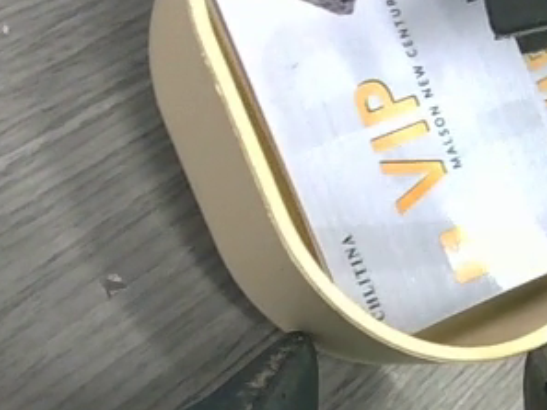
Would the spot at pixel x=297, y=199 be farther from the viewpoint than the spot at pixel x=185, y=21? True or false? Answer: True.
quick q: the spot at pixel x=435, y=54 under 7 centimeters from the cam? True or false? Answer: False.
What's the distance to the credit cards seen at x=407, y=124 from the camera position? Use cm. Number only. Answer: 15.7
what depth is the spot at pixel x=72, y=265 at
Use cm. Number only. Answer: 15.4
The spot at pixel x=280, y=216 vs the spot at pixel x=209, y=318: is the first one farther from the camera? True or false? Answer: False.
Camera-to-cream oval tray seen at x=201, y=146 range? Use cm. Number only. Answer: 14.1
Find the distance between the spot at pixel x=350, y=357 and the camera. Use cm. Number only. Answer: 14.9
